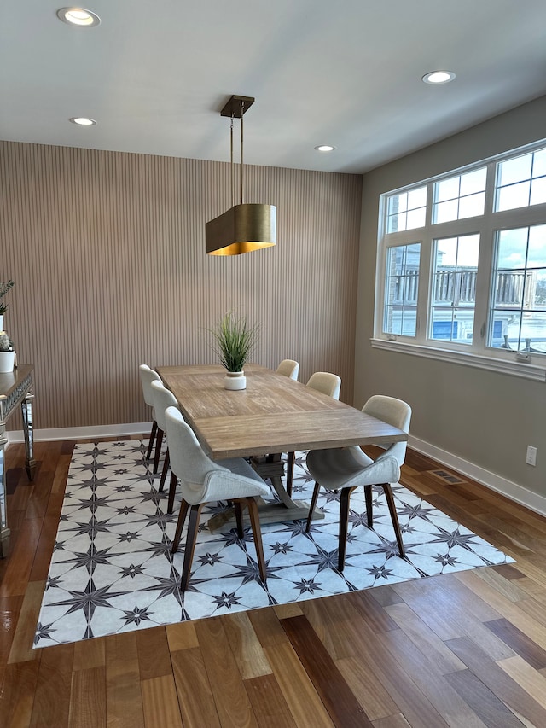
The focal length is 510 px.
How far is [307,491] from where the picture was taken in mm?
3586

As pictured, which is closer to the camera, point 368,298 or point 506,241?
point 506,241

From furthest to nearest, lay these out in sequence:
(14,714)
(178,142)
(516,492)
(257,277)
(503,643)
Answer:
(257,277), (178,142), (516,492), (503,643), (14,714)

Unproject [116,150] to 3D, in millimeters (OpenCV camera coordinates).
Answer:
(-1384, -1885, 4496)

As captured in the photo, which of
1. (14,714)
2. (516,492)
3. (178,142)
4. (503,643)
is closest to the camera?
(14,714)

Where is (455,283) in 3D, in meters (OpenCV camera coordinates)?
(1.46, -0.64, 4.07)

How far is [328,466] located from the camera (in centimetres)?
274

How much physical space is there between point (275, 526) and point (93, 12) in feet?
8.98

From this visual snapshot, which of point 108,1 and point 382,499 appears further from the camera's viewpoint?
point 382,499

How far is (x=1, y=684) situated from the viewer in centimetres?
177

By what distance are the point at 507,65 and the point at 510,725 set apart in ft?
9.79

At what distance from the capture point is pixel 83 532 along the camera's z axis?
289 cm

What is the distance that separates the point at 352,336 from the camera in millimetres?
5539

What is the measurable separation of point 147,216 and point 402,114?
239cm

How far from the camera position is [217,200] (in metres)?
4.86

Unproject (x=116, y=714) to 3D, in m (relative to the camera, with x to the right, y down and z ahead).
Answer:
(-0.51, 1.14, 1.65)

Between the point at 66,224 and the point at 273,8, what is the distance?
2.94 meters

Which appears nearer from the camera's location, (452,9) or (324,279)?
(452,9)

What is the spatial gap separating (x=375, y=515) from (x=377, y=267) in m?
2.76

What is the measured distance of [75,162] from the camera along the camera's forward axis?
443 centimetres

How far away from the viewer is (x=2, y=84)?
3010 millimetres

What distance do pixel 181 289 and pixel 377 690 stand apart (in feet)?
12.5

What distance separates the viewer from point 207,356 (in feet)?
16.5
